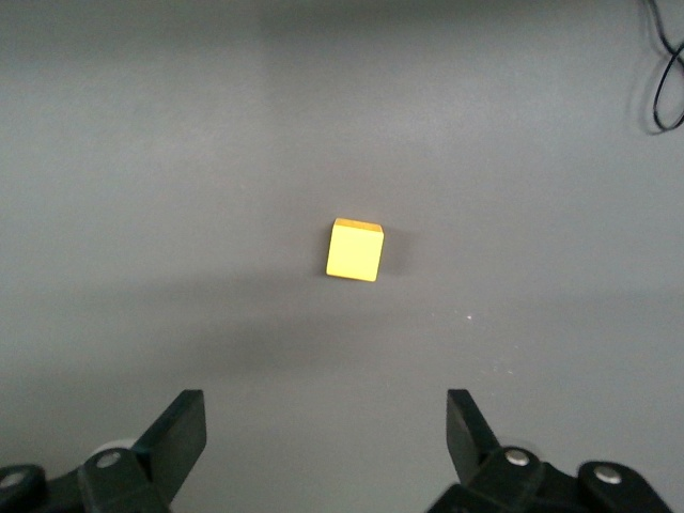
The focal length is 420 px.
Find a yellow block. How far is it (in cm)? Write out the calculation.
Position in the image: (355, 241)
Edges: (331, 246), (379, 253)
Apparent size = sqrt((379 - 331)^2 + (253 - 246)^2) = 49 px
Physical size: about 4.7 cm
Distance from the camera = focal length * physical size / apparent size = 420 * 4.7 / 49 = 40.3 cm
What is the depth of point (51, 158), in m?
0.437
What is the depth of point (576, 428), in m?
0.501
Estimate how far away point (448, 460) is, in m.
0.513
